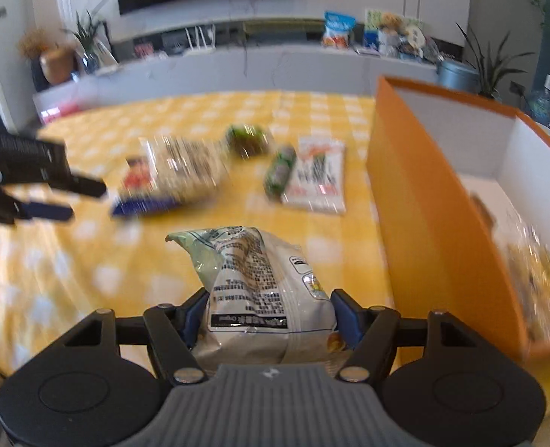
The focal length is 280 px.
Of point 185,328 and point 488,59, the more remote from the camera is point 488,59.
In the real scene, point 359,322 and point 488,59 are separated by two hundred ten centimetres, point to point.
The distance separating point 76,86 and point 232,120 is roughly one hundred ninety-nine centimetres.
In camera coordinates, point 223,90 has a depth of one hundred fifty-six centimetres.
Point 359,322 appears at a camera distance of nine centimetres.
